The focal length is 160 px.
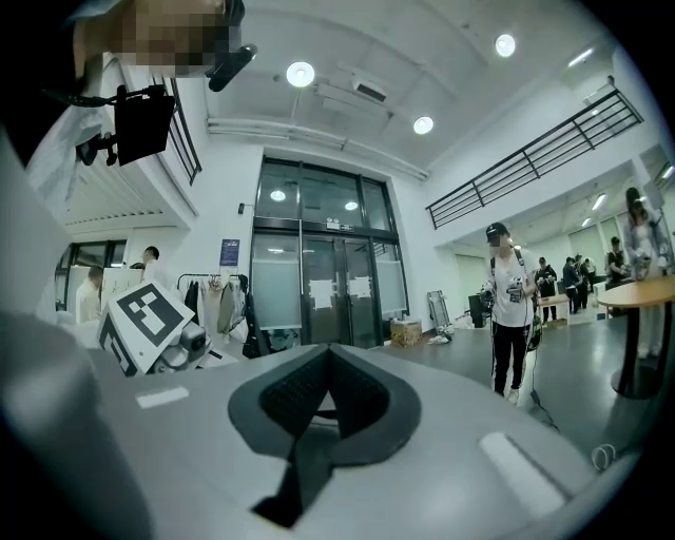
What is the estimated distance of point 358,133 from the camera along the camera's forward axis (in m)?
4.098

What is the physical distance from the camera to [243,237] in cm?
251.8

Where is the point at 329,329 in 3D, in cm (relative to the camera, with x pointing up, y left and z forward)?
(-128.8, 9.2, 306.3)

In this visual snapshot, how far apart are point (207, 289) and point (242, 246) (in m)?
0.906

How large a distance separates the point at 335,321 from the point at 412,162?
5.912 m

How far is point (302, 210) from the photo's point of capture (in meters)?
3.422

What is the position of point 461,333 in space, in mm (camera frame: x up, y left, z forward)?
(-1677, -3123, 3115)

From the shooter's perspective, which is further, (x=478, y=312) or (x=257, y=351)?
(x=478, y=312)

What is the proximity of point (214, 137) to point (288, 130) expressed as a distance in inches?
71.39

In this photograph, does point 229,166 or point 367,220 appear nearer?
point 229,166

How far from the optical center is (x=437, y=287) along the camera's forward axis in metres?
4.019

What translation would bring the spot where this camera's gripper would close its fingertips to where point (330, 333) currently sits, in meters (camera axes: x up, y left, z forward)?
(-1.323, 0.064, 2.947)

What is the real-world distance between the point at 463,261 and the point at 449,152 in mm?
3857

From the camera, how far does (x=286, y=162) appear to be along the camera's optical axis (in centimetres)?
358.1

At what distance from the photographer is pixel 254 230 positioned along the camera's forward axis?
2920 millimetres

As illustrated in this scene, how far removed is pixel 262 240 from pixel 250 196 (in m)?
0.896

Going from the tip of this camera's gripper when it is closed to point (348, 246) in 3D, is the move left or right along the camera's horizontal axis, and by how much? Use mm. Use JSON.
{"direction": "right", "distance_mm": 337}

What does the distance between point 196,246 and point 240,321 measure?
150.6 cm

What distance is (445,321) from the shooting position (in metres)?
3.644

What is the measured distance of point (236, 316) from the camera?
2011 millimetres

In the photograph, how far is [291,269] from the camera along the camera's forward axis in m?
3.076

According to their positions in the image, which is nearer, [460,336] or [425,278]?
[460,336]

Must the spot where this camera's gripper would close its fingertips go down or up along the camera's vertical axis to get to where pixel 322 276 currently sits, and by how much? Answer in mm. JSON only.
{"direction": "down", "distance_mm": 178}

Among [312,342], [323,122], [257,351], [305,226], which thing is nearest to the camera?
[257,351]

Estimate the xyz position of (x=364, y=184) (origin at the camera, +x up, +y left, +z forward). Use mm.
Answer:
(2463, -911, 4444)

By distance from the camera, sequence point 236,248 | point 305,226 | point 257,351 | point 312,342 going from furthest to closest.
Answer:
point 305,226
point 312,342
point 236,248
point 257,351

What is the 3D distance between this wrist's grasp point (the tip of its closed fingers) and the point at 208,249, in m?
3.022
